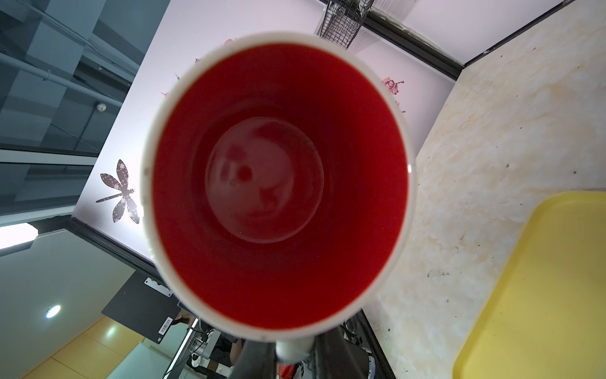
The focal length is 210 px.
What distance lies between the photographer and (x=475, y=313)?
294 mm

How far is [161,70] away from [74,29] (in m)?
1.80

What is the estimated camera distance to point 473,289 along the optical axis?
31.0 cm

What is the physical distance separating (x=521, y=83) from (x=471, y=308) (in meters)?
0.40

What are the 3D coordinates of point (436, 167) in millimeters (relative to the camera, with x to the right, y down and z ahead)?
(358, -29, 534)

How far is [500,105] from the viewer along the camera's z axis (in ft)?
1.41

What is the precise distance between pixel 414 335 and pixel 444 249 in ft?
0.49

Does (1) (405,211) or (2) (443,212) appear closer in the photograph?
(1) (405,211)

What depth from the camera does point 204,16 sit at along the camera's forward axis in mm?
707

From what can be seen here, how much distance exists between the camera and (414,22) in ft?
2.12

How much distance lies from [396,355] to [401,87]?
69.8 cm

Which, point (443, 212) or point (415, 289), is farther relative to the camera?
point (443, 212)

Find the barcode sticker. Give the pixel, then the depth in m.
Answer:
(165,324), 0.787 m

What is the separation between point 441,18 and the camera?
1.939ft

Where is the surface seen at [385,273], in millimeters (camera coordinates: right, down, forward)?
(27, 25, 62)

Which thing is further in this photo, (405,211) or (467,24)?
(467,24)

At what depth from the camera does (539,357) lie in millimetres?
216

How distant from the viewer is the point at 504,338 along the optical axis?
0.25m
